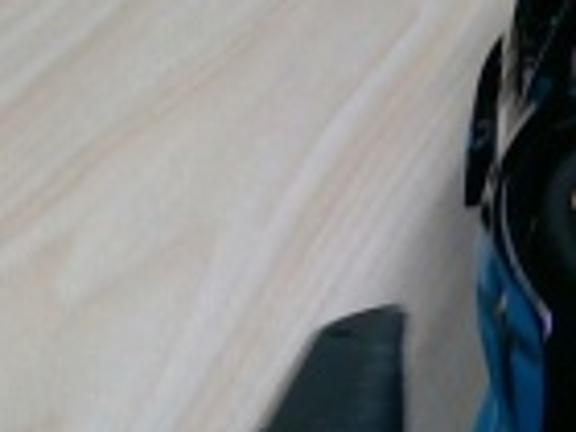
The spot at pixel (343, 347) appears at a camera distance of 3.6 inches.
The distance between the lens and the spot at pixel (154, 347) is 6.0 inches.
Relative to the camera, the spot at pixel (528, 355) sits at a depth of 3.0 inches.
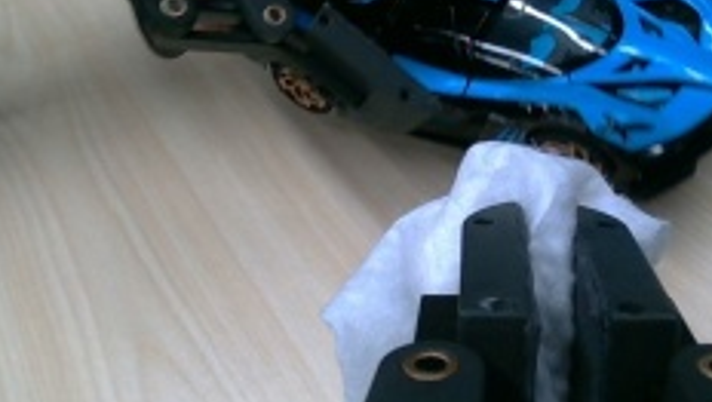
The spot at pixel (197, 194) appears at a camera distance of 9.7 inches.
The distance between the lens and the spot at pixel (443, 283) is 3.5 inches.
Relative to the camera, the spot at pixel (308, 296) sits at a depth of 8.0 inches.
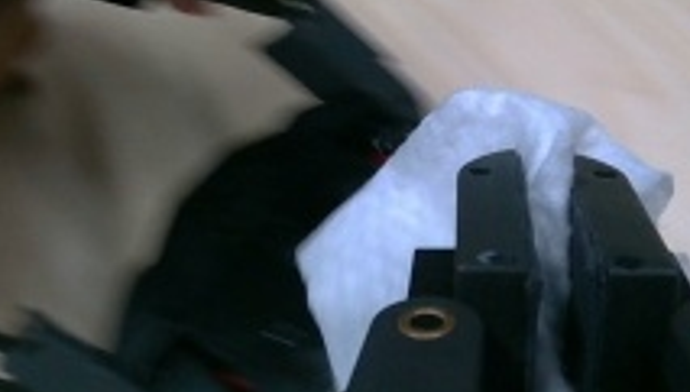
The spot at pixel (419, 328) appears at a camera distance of 2.7 inches.
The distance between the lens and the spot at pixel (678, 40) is 7.2 inches.
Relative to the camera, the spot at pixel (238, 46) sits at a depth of 8.2 inches.
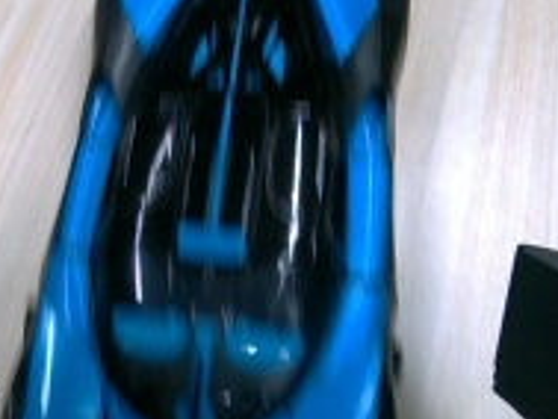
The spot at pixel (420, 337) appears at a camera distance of 5.4 inches.
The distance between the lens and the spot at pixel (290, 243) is 4.6 inches.
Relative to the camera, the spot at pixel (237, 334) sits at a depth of 4.3 inches.
